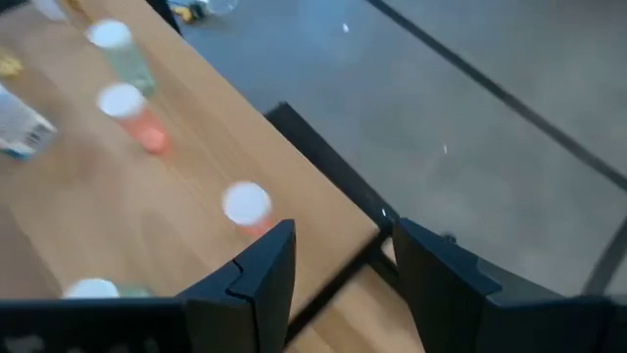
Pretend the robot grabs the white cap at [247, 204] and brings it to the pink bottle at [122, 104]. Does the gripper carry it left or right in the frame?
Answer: left
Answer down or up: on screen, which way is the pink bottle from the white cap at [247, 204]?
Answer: up
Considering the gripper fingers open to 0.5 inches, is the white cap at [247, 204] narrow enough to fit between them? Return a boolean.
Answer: False
